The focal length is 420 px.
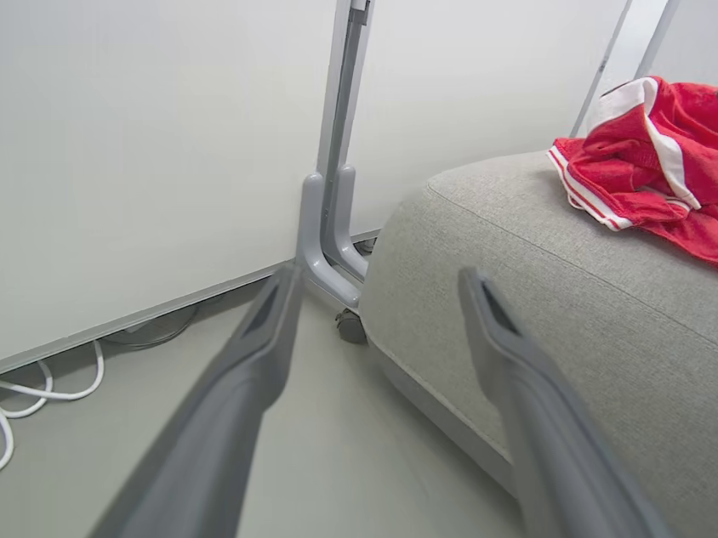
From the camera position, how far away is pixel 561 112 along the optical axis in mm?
1232

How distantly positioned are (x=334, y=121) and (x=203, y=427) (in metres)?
0.647

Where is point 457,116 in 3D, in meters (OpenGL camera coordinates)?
(0.215, 0.333, -0.879)

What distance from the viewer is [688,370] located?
29.3 centimetres

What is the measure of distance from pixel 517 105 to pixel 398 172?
1.449 ft

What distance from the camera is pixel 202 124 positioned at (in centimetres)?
51.2

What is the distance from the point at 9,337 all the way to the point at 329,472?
398mm

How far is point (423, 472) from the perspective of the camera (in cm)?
53.6

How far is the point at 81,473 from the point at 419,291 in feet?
1.401

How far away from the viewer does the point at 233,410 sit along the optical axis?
0.231 feet

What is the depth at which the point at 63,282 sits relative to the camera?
49.7 cm

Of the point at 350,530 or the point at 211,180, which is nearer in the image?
the point at 350,530

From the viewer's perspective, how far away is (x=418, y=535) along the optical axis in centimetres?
47.2

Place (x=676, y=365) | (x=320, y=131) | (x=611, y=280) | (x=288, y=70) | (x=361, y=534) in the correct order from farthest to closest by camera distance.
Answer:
(x=320, y=131) → (x=288, y=70) → (x=361, y=534) → (x=611, y=280) → (x=676, y=365)

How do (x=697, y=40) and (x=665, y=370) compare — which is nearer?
(x=665, y=370)

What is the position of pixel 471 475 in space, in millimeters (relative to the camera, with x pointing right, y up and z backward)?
(147, -270, -539)

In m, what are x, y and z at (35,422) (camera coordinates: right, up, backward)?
(-0.387, -0.185, -0.521)

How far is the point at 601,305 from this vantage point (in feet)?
1.100

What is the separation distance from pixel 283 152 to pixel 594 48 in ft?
3.603

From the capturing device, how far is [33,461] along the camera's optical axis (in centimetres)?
48.4

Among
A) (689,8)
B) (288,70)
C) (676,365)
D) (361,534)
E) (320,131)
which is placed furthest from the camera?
(689,8)

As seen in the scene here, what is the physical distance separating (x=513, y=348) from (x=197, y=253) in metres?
0.590

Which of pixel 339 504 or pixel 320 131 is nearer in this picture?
pixel 339 504
